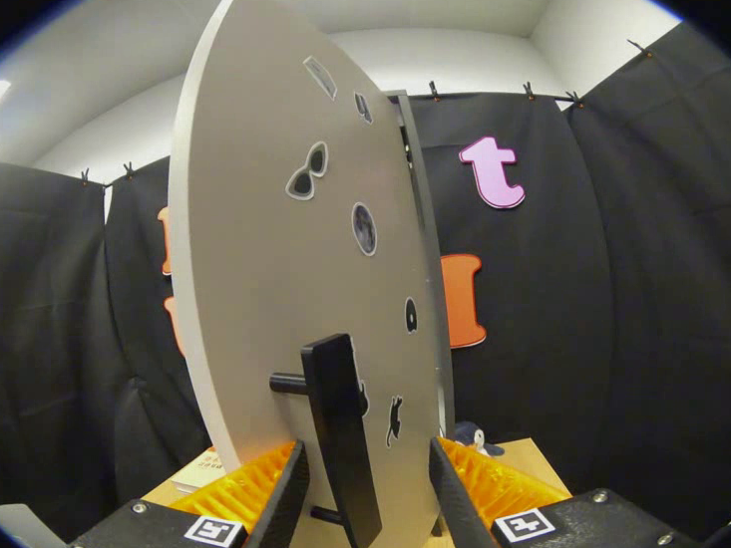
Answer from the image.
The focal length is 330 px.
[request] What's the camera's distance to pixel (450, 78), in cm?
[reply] 108
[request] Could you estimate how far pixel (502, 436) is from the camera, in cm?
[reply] 98
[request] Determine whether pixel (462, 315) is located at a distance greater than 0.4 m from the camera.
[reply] Yes.
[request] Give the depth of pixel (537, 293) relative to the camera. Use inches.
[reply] 39
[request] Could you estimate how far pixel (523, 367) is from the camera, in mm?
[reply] 982
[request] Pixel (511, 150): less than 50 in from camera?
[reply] Yes.
